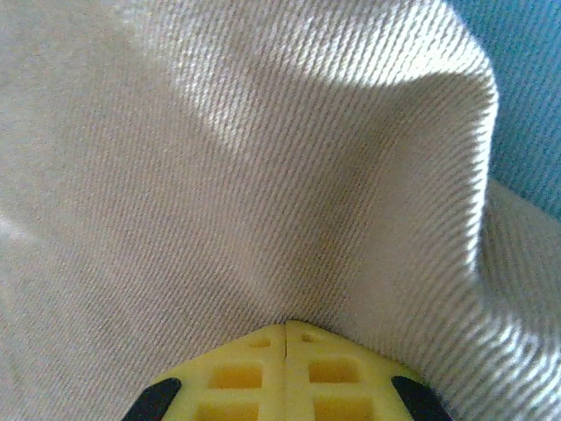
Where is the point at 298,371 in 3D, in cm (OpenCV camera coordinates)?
(0.3, 3.1, 6.6)

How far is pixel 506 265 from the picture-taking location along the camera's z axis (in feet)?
0.204

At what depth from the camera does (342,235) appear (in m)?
0.084

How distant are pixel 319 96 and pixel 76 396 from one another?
120 mm

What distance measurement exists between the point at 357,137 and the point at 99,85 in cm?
7.8

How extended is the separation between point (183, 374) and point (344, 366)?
3.2 centimetres

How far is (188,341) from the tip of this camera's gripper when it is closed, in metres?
0.030

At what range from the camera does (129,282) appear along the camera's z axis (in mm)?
105

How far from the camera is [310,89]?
0.235ft

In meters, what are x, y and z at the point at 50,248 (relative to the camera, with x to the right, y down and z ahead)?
(-0.079, 0.013, 0.116)

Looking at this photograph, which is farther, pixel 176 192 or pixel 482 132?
pixel 176 192

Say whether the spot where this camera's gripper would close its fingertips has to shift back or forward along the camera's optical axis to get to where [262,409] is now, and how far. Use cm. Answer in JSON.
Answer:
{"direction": "back", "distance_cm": 3.8}

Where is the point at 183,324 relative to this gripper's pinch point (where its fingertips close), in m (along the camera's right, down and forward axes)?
(-0.030, -0.002, 0.008)

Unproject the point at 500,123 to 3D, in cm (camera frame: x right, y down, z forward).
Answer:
(4.9, -1.9, 7.5)

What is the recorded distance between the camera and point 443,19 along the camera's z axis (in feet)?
0.215

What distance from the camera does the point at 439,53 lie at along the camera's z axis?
0.219ft

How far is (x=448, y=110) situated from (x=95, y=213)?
0.101 metres

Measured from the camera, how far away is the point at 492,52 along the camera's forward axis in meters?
0.074

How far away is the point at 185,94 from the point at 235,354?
6.3 cm

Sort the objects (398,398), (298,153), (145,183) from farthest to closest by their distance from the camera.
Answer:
1. (145,183)
2. (298,153)
3. (398,398)

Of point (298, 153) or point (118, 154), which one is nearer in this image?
point (298, 153)

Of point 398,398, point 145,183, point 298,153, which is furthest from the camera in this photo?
point 145,183

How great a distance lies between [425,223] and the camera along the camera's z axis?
2.56 inches

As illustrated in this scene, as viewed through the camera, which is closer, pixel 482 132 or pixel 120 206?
pixel 482 132

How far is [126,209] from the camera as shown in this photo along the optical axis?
0.335 feet

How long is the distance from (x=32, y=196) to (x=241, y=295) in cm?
8.3

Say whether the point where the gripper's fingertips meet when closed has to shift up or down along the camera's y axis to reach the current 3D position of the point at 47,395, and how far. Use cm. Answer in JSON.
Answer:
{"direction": "down", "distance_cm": 2.6}
